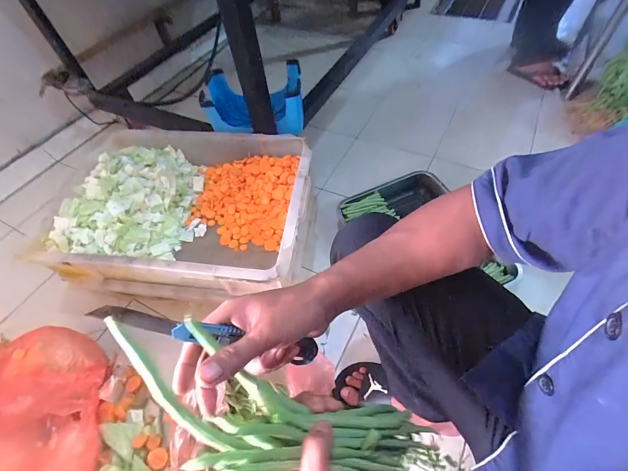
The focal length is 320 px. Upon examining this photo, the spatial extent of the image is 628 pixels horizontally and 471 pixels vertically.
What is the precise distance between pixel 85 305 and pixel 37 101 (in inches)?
32.28

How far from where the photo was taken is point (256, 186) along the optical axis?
875mm

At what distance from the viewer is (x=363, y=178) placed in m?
1.409

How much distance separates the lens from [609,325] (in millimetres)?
239

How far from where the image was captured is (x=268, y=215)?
2.798ft

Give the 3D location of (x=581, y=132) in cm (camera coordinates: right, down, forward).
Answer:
(99.6, -38.3, 117.4)

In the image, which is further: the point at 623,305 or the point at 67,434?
the point at 67,434

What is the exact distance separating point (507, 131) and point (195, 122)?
140.8 cm

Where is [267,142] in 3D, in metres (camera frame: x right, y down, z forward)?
(-0.136, -0.268, 0.911)

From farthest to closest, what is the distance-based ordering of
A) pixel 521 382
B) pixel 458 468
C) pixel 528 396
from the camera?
pixel 458 468, pixel 521 382, pixel 528 396

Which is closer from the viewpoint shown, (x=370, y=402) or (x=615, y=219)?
(x=615, y=219)

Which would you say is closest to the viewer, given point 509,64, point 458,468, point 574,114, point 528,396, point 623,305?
point 623,305

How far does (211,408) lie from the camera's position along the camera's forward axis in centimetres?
27.7

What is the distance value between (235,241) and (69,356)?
1.458 ft

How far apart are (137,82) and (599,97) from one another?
2235 mm

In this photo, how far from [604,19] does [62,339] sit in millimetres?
2045

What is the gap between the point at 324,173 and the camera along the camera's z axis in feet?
4.252

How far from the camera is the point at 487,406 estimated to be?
40.4 cm

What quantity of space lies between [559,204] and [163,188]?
0.898m

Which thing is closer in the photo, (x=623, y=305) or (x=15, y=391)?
(x=623, y=305)

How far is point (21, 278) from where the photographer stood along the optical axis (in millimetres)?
954

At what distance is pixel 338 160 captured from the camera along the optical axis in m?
1.319

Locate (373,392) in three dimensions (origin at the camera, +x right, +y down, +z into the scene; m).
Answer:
(0.126, 0.333, 0.669)
